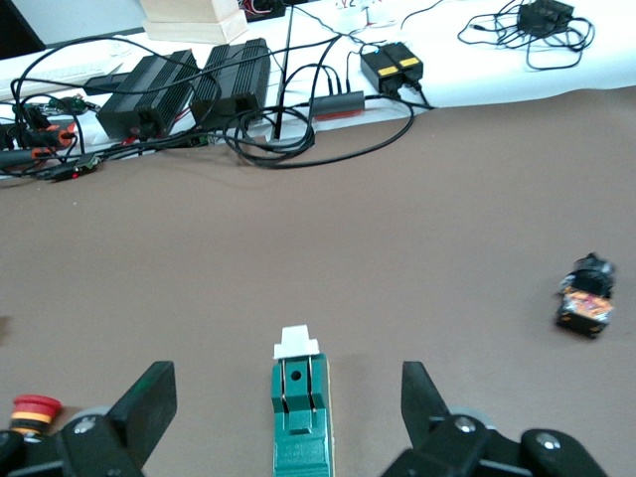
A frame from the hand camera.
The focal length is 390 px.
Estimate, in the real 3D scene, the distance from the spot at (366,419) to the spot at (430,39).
77.4 centimeters.

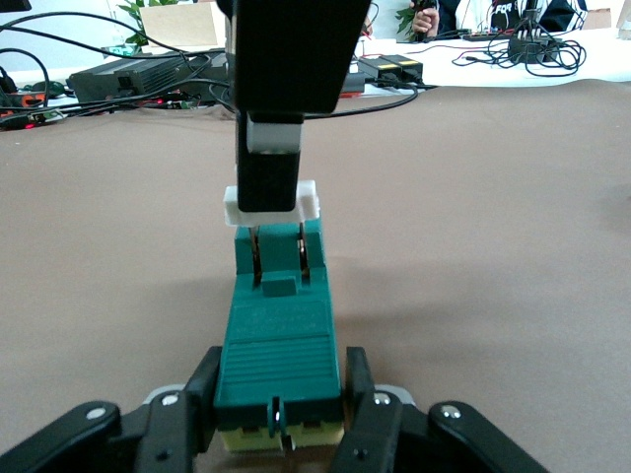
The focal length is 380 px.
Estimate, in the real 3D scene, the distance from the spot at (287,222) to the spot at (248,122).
4.7 centimeters.

